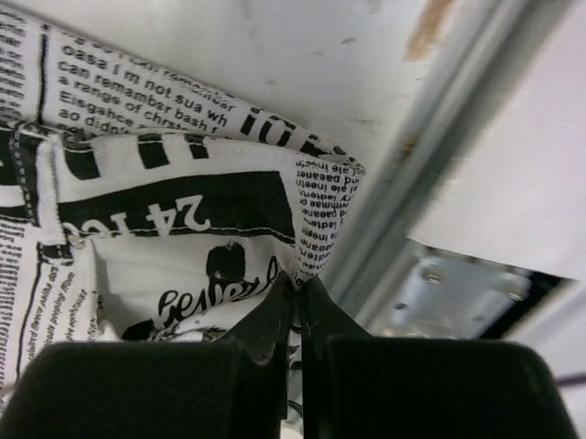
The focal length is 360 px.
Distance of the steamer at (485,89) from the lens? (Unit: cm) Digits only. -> No steamer in view
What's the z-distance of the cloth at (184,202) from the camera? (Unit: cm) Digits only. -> 13.7
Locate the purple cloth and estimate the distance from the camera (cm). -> No purple cloth in this image
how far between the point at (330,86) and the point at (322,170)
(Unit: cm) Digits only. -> 3.0
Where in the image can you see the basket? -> Can't see any basket
